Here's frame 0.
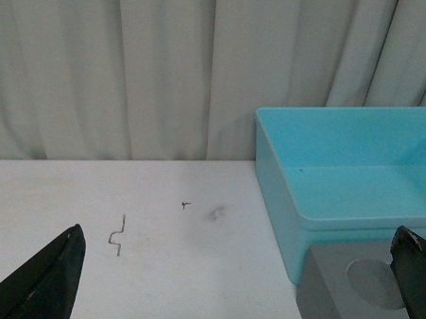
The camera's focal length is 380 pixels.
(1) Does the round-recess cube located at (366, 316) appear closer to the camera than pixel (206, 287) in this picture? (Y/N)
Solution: Y
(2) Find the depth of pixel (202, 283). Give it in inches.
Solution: About 15.9 inches from the camera.
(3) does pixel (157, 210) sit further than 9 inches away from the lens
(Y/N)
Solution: Y
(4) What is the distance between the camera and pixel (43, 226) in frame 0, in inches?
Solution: Approximately 18.4 inches.
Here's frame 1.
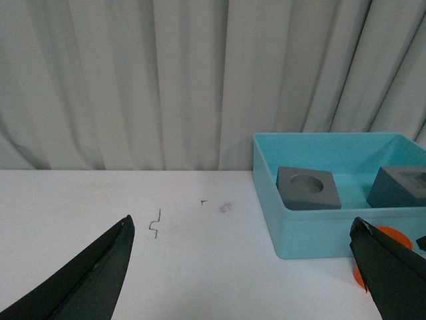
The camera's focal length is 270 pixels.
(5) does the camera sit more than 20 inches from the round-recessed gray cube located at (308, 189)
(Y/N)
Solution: N
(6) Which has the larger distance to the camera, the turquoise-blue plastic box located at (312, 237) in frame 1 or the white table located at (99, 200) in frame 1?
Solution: The white table, by depth.
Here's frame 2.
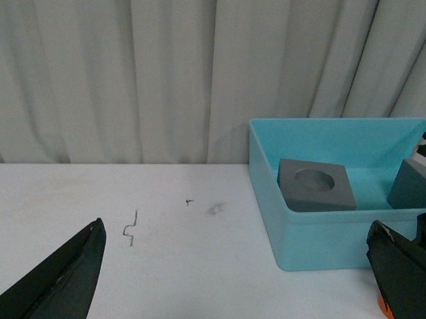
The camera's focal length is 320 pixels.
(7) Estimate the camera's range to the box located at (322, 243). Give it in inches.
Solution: Approximately 14.7 inches.
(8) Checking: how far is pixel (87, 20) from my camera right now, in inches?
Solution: About 17.0 inches.
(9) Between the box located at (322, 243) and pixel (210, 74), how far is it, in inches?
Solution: Approximately 11.5 inches.
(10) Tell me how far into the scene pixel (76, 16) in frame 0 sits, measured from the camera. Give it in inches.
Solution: 17.7 inches.
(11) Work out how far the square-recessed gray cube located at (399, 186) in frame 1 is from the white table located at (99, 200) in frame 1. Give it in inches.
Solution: roughly 20.9 inches
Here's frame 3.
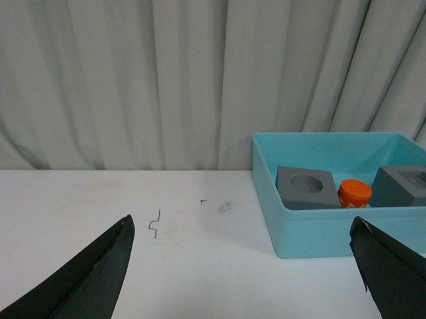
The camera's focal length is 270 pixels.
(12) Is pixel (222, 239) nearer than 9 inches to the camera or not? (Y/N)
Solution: N
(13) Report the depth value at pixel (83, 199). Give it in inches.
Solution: That's 20.2 inches.
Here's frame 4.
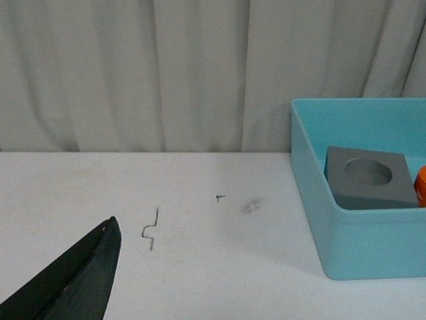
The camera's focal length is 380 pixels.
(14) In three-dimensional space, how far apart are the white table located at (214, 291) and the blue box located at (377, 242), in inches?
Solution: Somewhere around 6.6 inches.
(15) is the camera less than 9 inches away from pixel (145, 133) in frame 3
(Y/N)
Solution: N
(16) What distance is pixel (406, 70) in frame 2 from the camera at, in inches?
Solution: 20.3 inches, roughly.
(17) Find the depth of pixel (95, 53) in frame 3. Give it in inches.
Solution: Maybe 17.2 inches.
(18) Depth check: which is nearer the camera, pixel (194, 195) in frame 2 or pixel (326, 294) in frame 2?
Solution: Pixel (326, 294) in frame 2 is nearer.
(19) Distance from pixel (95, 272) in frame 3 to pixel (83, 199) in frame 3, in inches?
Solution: 19.4 inches or so.
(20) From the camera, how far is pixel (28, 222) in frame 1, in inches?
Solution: Depth: 18.1 inches.
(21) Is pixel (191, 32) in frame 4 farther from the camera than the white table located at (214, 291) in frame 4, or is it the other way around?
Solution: That's pixel (191, 32) in frame 4.
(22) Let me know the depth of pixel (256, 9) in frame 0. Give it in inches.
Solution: Pixel (256, 9) in frame 0 sits about 17.8 inches away.
